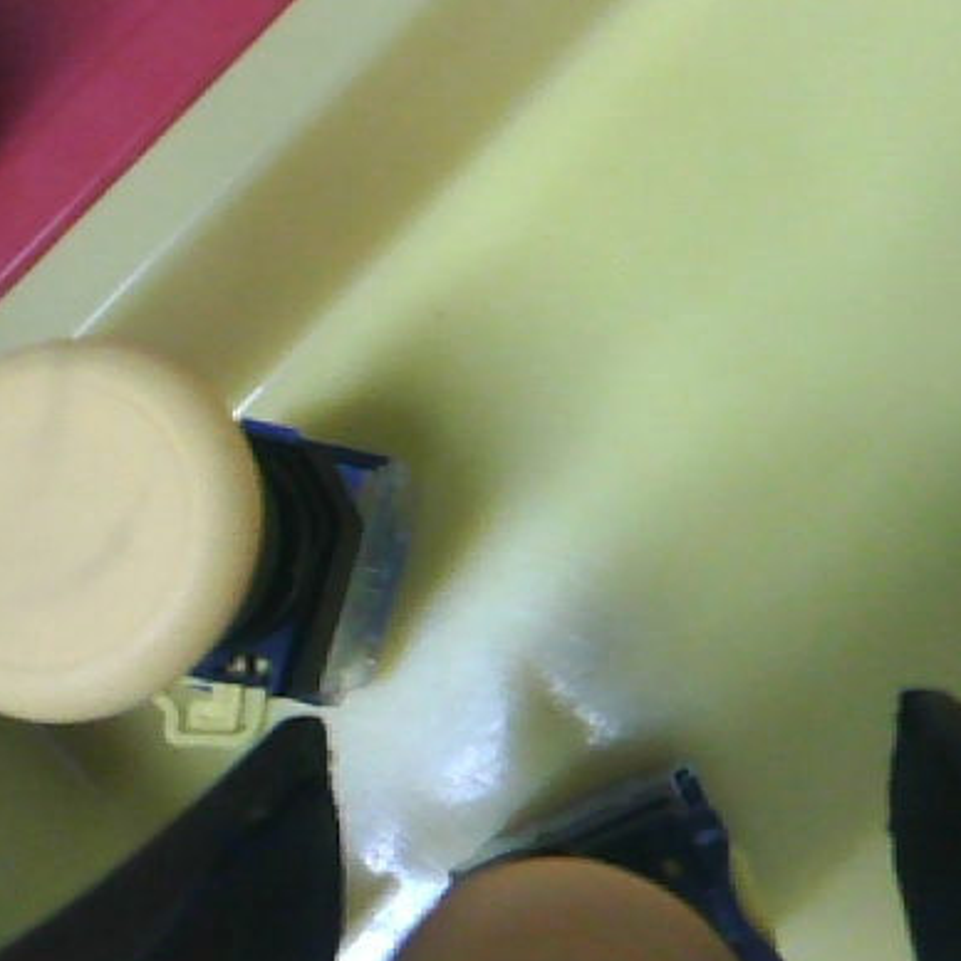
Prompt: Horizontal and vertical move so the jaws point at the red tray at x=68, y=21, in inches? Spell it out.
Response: Four inches left; three inches up.

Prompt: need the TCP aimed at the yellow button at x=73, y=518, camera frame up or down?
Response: Up.

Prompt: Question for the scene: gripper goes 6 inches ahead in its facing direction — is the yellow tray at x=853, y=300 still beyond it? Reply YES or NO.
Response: NO.

